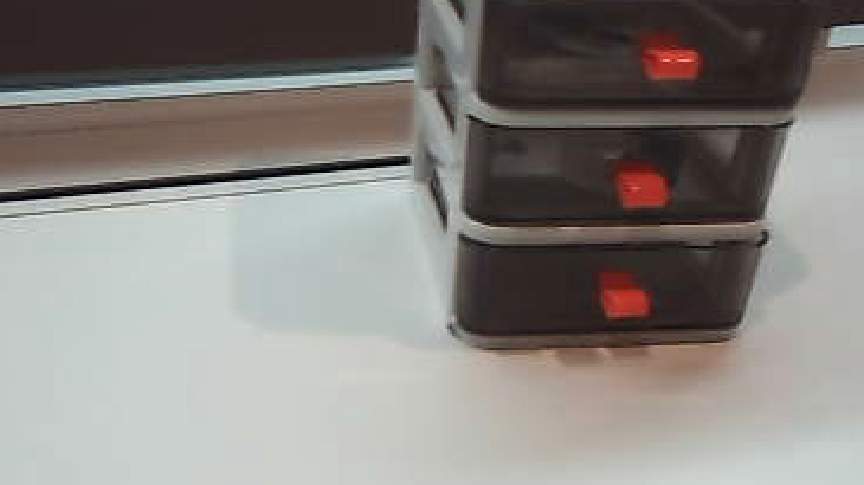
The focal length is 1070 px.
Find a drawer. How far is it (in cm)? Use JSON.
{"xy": [675, 287], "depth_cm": 45.7}
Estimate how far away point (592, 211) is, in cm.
43.4
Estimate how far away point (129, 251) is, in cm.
51.4
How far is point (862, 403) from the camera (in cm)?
43.7
